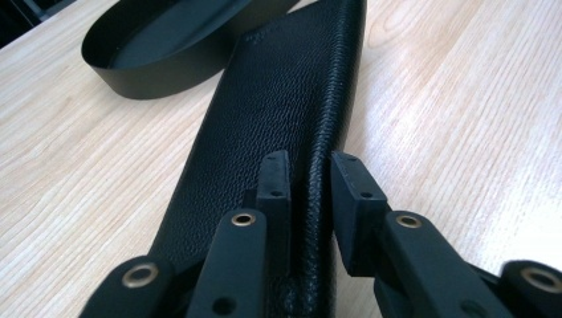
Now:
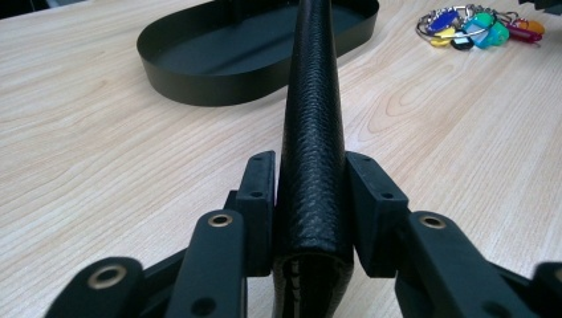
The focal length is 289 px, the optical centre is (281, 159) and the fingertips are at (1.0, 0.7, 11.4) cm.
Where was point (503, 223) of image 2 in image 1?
[534, 152]
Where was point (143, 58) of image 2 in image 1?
[94, 66]
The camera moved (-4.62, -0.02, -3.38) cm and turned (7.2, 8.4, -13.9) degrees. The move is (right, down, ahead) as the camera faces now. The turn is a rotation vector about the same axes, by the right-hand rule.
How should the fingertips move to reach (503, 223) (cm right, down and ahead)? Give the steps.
Same point in image 1: (534, 152)
Lens distortion: small
With the camera's turn undone = (534, 152) rotated by (-7.2, -8.4, 13.9) degrees = (462, 238)
Disparity in x = 462 - 503 = -41 px
Pixels from centre = 462 - 281 = 181 px
Depth = (focal length * move right - pixels from centre * move ahead) / disparity = (289 * (-4.62) - 181 * (-3.38)) / (-41) = (-1335.18 - (-611.78)) / (-41) = -723.4 / (-41) = 17.6 cm
Right of the camera = (x - centre x) * depth / focal length = (503 - 281) * 17.6 / 289 = 13.5 cm
Down from the camera = (y - centre y) * depth / focal length = (223 - 159) * 17.6 / 289 = 3.9 cm
From the fingertips = (right, down, depth) - fingertips = (13.5, 3.9, 17.6) - (1.0, 0.7, 11.4) = (12.5, 3.2, 6.2) cm
Would closing now pinch that exact spot? no
